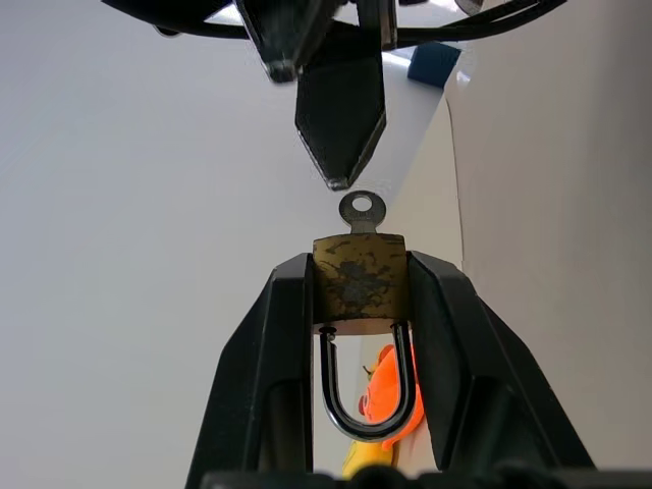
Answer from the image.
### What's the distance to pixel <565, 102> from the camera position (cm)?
Looking through the camera, pixel <565, 102> is about 27.2 cm away.

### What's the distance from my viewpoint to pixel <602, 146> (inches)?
The depth of pixel <602, 146> is 8.8 in.

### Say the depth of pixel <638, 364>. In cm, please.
Pixel <638, 364> is at a depth of 16.4 cm.

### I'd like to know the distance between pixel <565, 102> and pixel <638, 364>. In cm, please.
Between pixel <565, 102> and pixel <638, 364>, the distance is 18.6 cm.

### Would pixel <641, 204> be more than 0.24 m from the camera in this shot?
no

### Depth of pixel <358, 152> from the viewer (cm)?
Seen from the camera, pixel <358, 152> lies at a depth of 11.7 cm.

